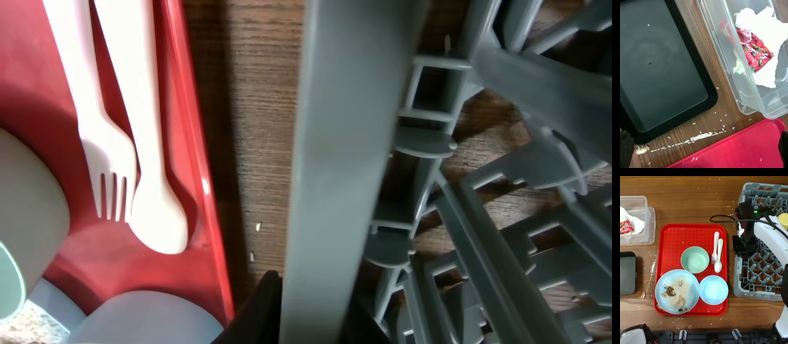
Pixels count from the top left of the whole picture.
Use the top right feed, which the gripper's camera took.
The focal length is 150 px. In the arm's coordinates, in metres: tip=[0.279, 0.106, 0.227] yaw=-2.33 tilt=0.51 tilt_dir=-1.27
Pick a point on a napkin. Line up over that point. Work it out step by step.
Napkin: at (769, 28)
Spot straight below the gripper: (675, 99)
Gap right in the image ≈ 0.201 m
Gap up in the image ≈ 0.157 m
Image right, in the arm's axes = (cos(yaw), sin(yaw)) = (cos(-2.33), sin(-2.33)) = (-0.688, -0.725)
Image up, in the arm's axes = (-sin(yaw), cos(yaw)) = (0.725, -0.688)
Move = gap right × image right + gap up × image up = 0.201 × (-0.688, -0.725) + 0.157 × (0.725, -0.688) = (-0.024, -0.254) m
Goal = tip + move = (0.279, 0.106) + (-0.024, -0.254) = (0.255, -0.148) m
Distance to move = √((-0.024)² + (-0.254)²) = 0.255 m
Already lined up (within 0.02 m)? 0.255 ≥ 0.02, so no
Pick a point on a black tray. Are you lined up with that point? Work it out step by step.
Black tray: at (645, 70)
Spot straight below the gripper: (675, 99)
Gap right in the image ≈ -0.061 m
Gap up in the image ≈ 0.059 m
Image right, in the arm's axes = (cos(yaw), sin(yaw)) = (cos(-2.33), sin(-2.33)) = (-0.688, -0.725)
Image up, in the arm's axes = (-sin(yaw), cos(yaw)) = (0.725, -0.688)
Move = gap right × image right + gap up × image up = -0.061 × (-0.688, -0.725) + 0.059 × (0.725, -0.688) = (0.085, 0.004) m
Goal = tip + move = (0.279, 0.106) + (0.085, 0.004) = (0.364, 0.110) m
Distance to move = √(0.085² + 0.004²) = 0.085 m
Lined up (within 0.02 m)? 0.085 ≥ 0.02, so no
